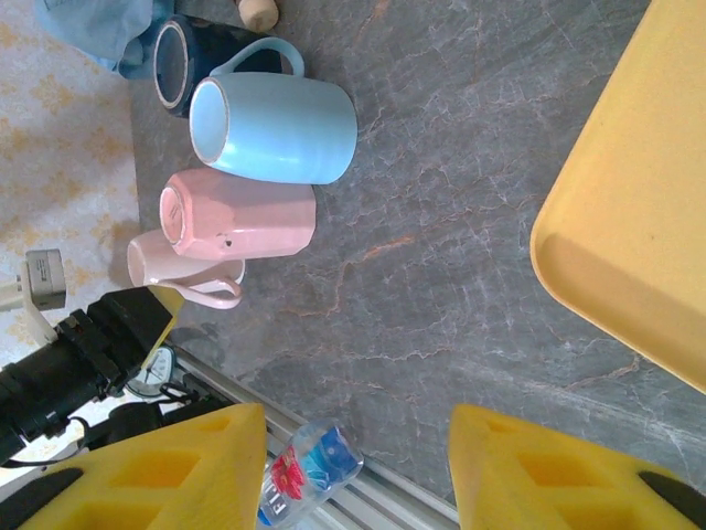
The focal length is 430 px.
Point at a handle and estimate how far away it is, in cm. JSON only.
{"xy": [270, 43], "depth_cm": 34.1}
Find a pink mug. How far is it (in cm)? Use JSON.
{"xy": [218, 215], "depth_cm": 32.5}
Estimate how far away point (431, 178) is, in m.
0.293
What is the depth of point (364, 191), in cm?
33.9
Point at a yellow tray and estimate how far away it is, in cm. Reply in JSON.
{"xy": [619, 232], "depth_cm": 21.3}
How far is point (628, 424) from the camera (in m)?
0.223
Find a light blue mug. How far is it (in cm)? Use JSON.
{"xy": [260, 126], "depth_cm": 28.4}
